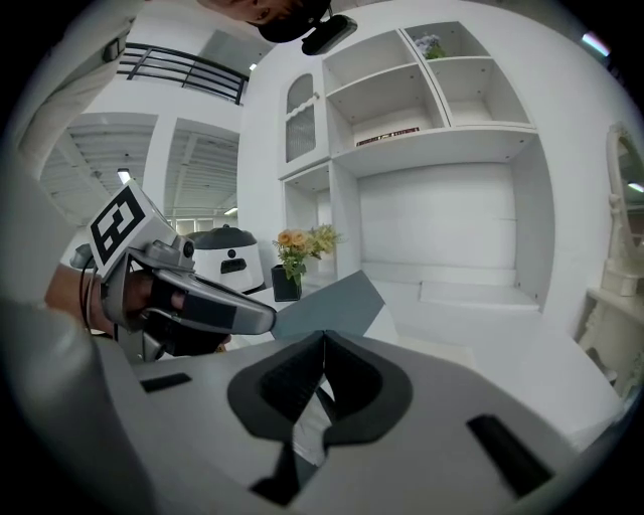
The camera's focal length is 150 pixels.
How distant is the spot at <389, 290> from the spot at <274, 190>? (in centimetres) ~108.0 cm
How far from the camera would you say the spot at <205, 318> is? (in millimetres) ~94 mm
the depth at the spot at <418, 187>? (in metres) ~0.557 m
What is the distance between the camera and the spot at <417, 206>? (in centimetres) ~57.4 cm
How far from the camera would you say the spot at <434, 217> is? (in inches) ~21.2 in
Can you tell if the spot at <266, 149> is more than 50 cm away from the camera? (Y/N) Y
